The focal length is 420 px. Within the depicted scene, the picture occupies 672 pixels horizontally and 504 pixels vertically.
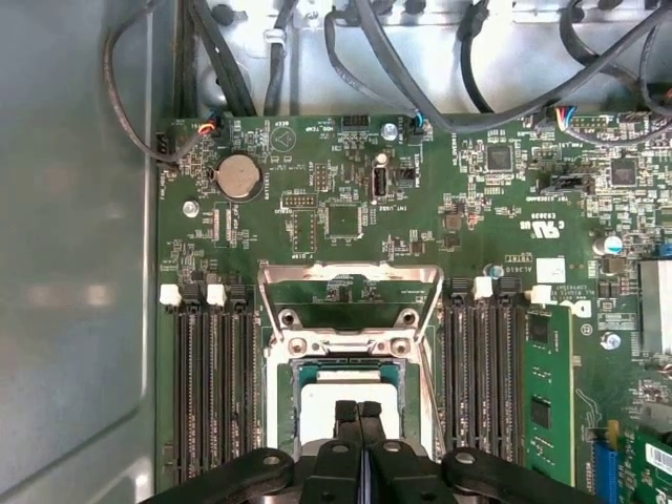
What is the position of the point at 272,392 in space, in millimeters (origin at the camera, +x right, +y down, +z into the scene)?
(-28, 62, 191)

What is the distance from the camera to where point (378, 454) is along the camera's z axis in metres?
0.11

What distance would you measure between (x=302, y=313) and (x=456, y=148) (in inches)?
4.16

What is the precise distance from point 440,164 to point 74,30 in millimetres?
154

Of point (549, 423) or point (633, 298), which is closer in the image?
point (549, 423)

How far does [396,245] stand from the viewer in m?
0.20

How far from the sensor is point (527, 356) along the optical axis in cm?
18.1

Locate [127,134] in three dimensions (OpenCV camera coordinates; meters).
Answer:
(-0.088, -0.052, 0.176)

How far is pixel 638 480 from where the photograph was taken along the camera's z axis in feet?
0.54

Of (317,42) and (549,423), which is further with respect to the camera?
(317,42)

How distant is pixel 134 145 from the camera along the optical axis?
0.18m

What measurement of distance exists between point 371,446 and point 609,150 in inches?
6.95

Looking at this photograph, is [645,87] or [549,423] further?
[645,87]

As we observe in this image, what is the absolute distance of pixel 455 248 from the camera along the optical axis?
0.19 metres

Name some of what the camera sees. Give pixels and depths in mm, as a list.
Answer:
- green board [462, 226]: 194 mm
- cover [350, 270]: 188 mm

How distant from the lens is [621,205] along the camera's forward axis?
19.3cm

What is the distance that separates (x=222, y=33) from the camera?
0.22 meters

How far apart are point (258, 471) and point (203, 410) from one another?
10.2cm
